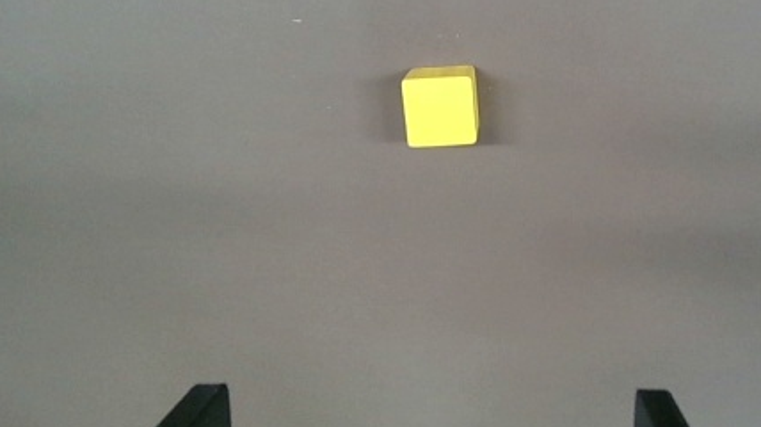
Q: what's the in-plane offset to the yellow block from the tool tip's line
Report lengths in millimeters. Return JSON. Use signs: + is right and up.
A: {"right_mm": -18, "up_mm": 65}
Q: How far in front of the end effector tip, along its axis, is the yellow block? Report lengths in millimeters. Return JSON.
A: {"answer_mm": 329}
